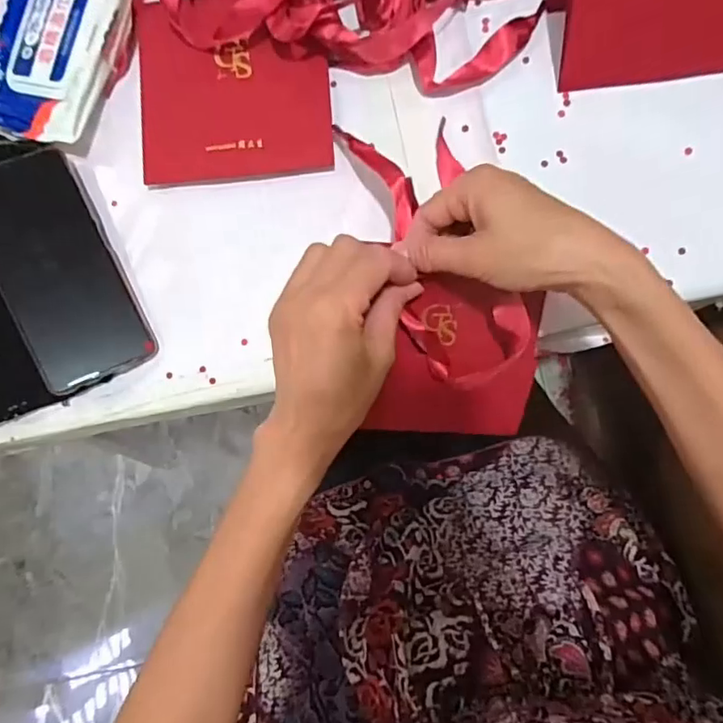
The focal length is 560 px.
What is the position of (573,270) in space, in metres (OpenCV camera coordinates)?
(0.108, -0.046, 0.287)

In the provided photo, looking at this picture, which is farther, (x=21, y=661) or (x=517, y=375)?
(x=21, y=661)

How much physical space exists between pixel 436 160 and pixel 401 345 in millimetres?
138

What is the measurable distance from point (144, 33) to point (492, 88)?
260mm

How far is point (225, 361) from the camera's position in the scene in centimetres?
41.0

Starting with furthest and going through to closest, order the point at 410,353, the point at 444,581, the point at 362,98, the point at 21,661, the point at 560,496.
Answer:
the point at 21,661
the point at 560,496
the point at 444,581
the point at 362,98
the point at 410,353

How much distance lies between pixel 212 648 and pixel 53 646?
1.23 m

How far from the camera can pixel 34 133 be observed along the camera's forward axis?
1.369 ft

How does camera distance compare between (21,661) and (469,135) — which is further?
(21,661)

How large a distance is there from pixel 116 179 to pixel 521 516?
1.434 feet

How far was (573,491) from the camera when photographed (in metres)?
0.51

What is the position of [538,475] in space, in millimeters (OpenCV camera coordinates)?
(163, 106, 515)

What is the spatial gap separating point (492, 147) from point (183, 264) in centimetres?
23.7

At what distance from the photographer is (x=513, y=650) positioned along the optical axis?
388mm

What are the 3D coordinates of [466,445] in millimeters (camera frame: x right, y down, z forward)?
(111, 89, 590)

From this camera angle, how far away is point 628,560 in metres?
0.47

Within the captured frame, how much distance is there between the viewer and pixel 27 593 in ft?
4.02

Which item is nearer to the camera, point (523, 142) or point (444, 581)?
point (523, 142)

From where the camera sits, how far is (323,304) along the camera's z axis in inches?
11.55

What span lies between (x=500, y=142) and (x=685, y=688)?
41.7cm

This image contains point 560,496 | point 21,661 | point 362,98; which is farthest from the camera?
point 21,661

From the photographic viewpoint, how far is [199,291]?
41.3cm

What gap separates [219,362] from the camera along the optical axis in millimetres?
411
